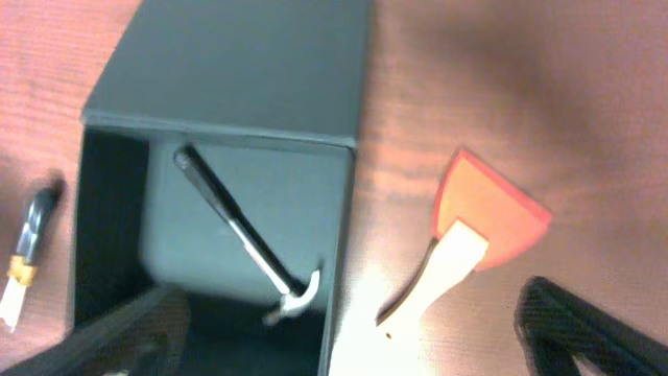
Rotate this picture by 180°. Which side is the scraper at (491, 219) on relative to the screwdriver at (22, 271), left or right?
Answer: left
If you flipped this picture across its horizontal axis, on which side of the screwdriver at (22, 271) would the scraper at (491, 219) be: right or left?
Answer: right
